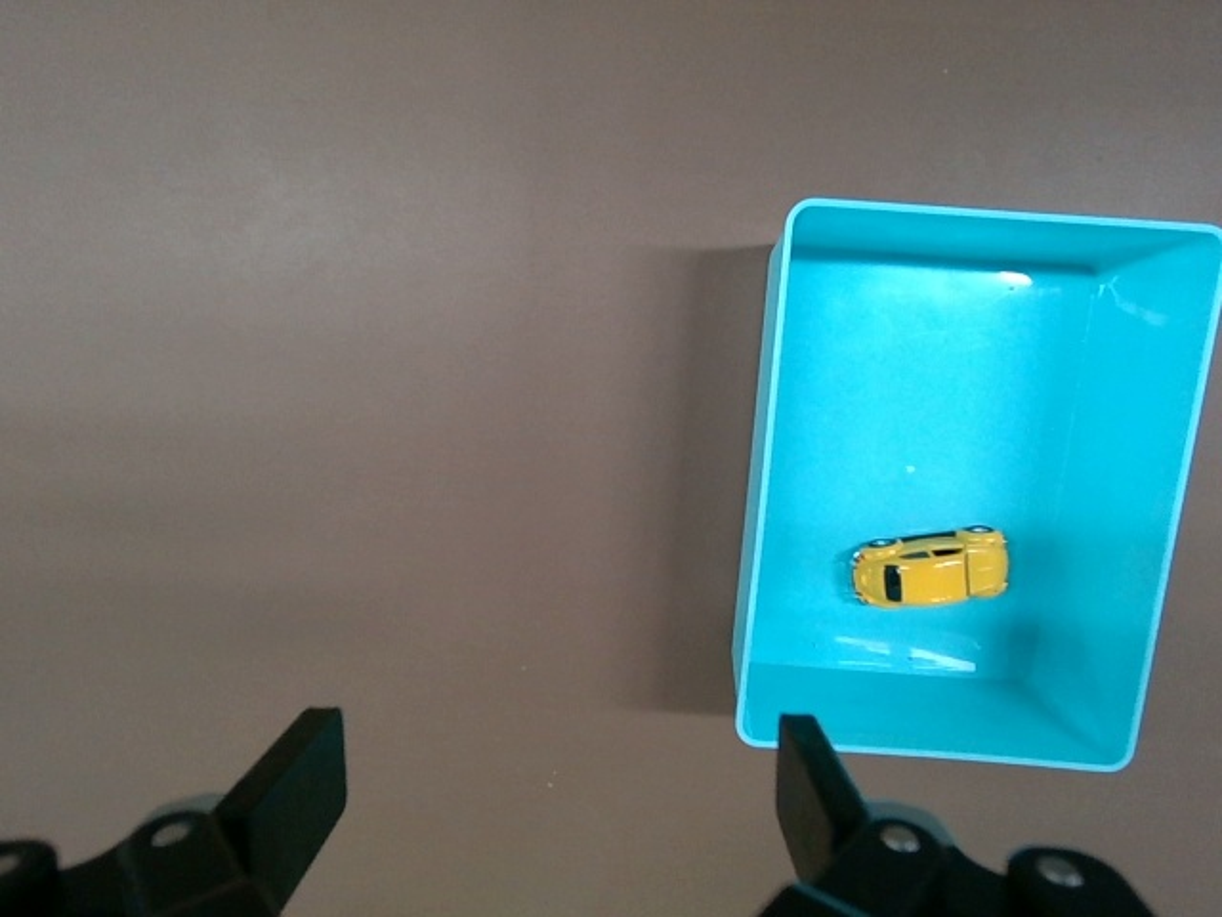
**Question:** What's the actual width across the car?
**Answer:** 46 millimetres

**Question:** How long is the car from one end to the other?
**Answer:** 105 millimetres

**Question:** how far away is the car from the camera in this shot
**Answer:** 491 millimetres

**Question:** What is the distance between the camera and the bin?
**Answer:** 443 millimetres

